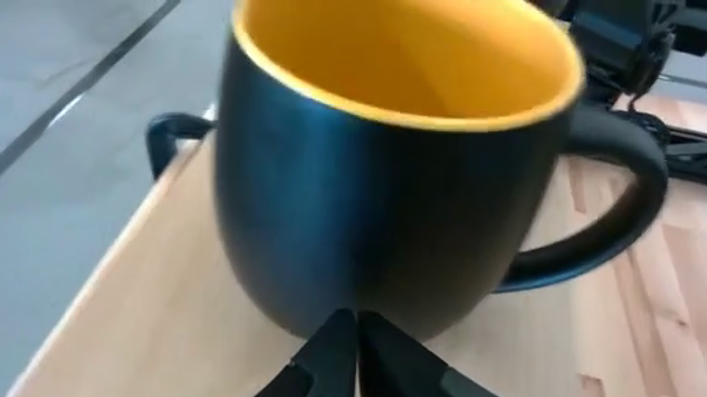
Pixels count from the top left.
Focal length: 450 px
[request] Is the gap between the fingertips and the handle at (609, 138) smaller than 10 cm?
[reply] yes
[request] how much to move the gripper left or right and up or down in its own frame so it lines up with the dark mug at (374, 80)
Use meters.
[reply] right 0.009 m, up 0.059 m
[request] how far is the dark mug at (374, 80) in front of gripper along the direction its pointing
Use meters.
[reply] ~0.059 m
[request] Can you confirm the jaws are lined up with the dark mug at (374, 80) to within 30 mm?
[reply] no
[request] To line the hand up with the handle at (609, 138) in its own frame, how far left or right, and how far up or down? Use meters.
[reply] right 0.066 m, up 0.044 m
